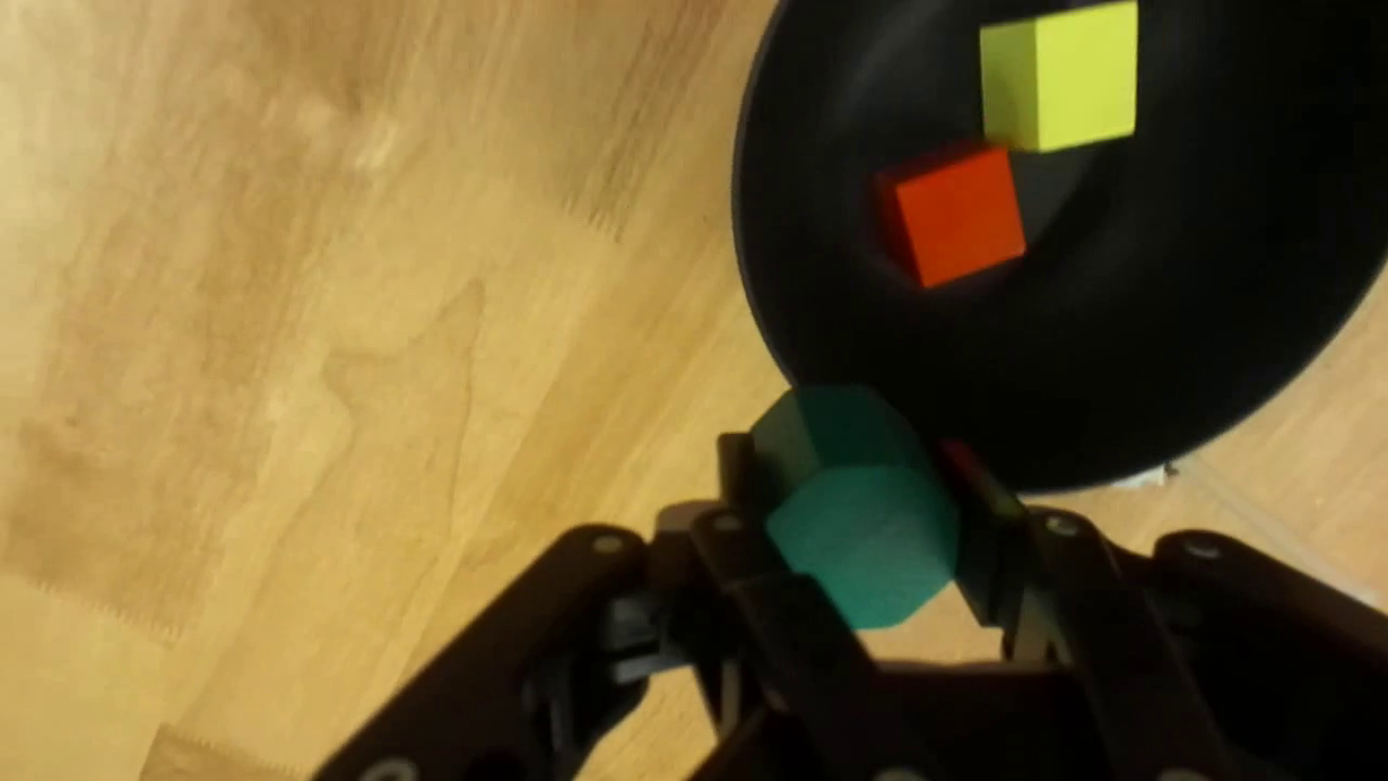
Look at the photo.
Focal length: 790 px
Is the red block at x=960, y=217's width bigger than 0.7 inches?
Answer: Yes
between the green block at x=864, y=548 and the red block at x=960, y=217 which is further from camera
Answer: The red block
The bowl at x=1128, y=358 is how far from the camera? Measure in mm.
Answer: 245 millimetres
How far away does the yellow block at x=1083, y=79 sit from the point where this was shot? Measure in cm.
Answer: 21.8 centimetres
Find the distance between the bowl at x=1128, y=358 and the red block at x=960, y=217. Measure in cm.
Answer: 7.0 centimetres
